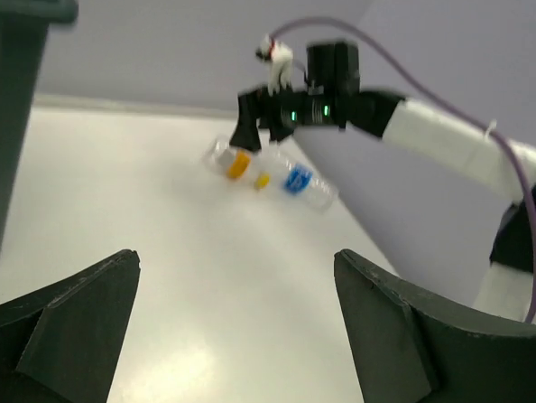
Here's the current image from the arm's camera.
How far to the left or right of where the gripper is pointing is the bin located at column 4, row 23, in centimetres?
13.3 centimetres to the left.
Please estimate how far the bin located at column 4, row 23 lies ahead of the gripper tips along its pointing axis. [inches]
4.9 inches.
